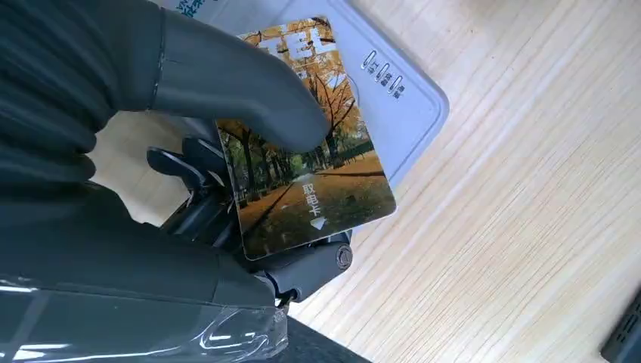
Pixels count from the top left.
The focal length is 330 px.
the card near (x=314, y=162) z-depth (cm) = 12.5
the surface at (x=289, y=240) or the surface at (x=568, y=283) nearer camera = surface at (x=289, y=240)
the surface at (x=232, y=137) camera distance (cm) = 12.5
farther from camera (the surface at (x=475, y=103) vs the surface at (x=454, y=279)) = surface at (x=454, y=279)
the surface at (x=475, y=103)–the card near (x=314, y=162) distance (cm) = 10.3
camera range to the surface at (x=132, y=125) (cm) = 14.8
